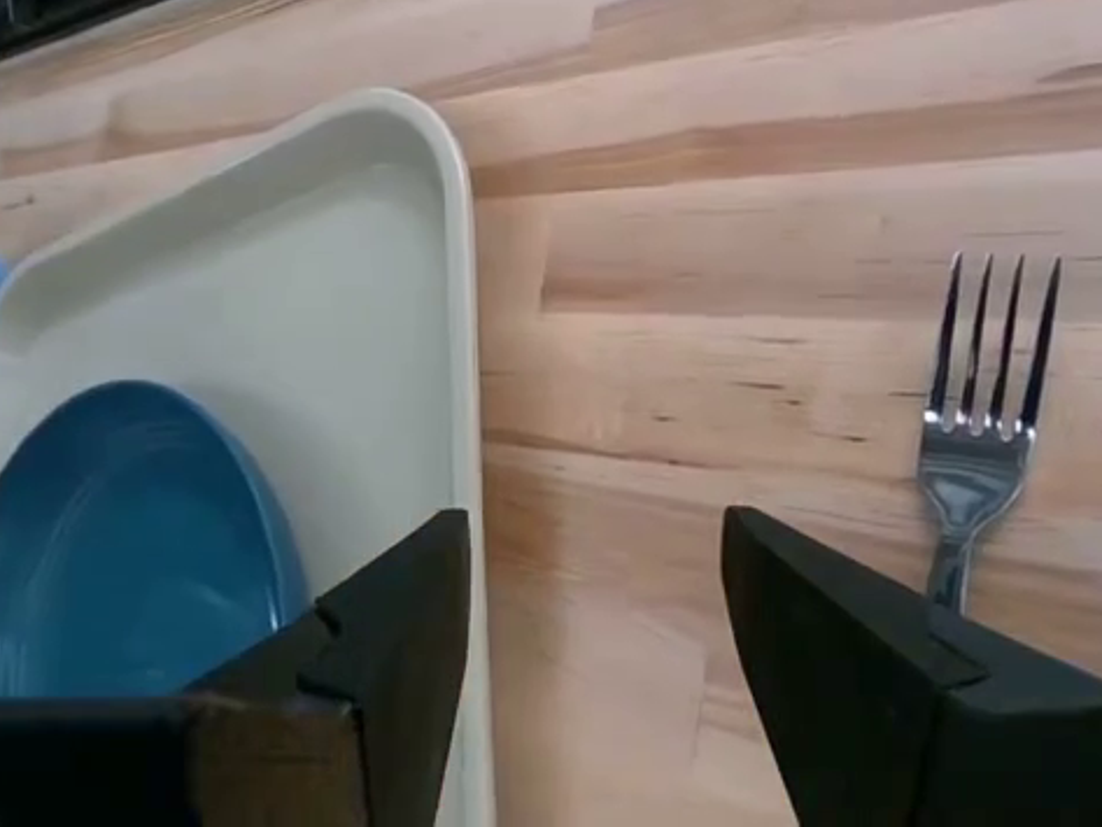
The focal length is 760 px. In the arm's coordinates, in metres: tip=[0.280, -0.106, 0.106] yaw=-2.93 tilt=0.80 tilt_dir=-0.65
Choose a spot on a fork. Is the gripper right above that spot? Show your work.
Fork: at (975, 471)
Spot straight below the gripper: (811, 556)
Gap right in the picture: about 0.041 m
Gap up in the picture: about 0.020 m
Picture right, in the arm's axes = (cos(yaw), sin(yaw)) = (cos(-2.93), sin(-2.93)) = (-0.978, -0.210)
Picture up, in the arm's axes = (-sin(yaw), cos(yaw)) = (0.210, -0.978)
Move = gap right * picture right + gap up * picture up = 0.041 * (-0.978, -0.210) + 0.020 * (0.210, -0.978) = (-0.036, -0.028) m
New position = tip + move = (0.280, -0.106) + (-0.036, -0.028) = (0.244, -0.134) m
Length of the move = sqrt((-0.036)^2 + (-0.028)^2) = 0.046 m
Lined up (within 0.02 m)? 0.046 >= 0.02, so no
